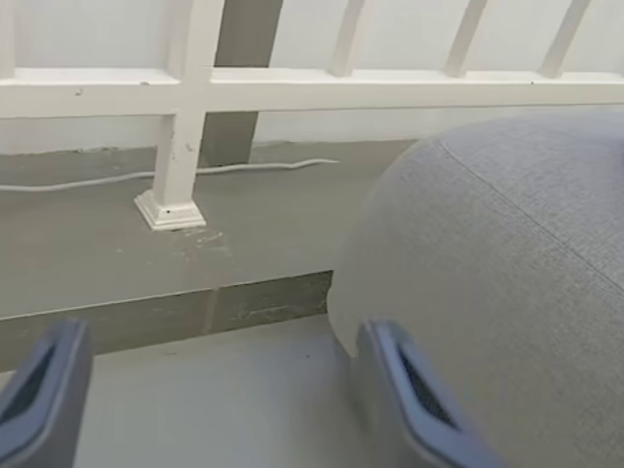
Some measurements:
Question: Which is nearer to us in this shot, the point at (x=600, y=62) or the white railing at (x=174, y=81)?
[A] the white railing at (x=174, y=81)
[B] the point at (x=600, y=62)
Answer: A

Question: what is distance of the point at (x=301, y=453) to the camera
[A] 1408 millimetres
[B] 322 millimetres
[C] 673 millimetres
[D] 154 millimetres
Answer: C

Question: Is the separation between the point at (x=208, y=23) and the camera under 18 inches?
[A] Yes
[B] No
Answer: B

